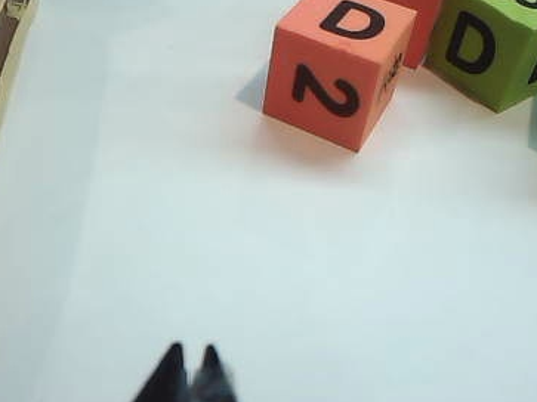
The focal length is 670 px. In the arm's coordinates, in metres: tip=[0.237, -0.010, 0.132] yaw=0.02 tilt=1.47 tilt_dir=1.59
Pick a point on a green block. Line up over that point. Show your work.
Green block: at (508, 25)
Going straight down, the gripper lands: below the picture
Offset right in the picture ≈ 0.131 m
Offset up in the picture ≈ 0.228 m
Picture right, in the arm's axes = (cos(yaw), sin(yaw)) = (cos(0.02), sin(0.02)) = (1.000, 0.020)
Picture up, in the arm's axes = (-sin(yaw), cos(yaw)) = (-0.020, 1.000)
Move = offset right * picture right + offset up * picture up = 0.131 * (1.000, 0.020) + 0.228 * (-0.020, 1.000) = (0.126, 0.231) m
Target = tip + move = (0.237, -0.010) + (0.126, 0.231) = (0.363, 0.221) m
Length of the move = sqrt(0.126^2 + 0.231^2) = 0.263 m
Lined up before moving (within 0.02 m)? 0.263 >= 0.02, so no
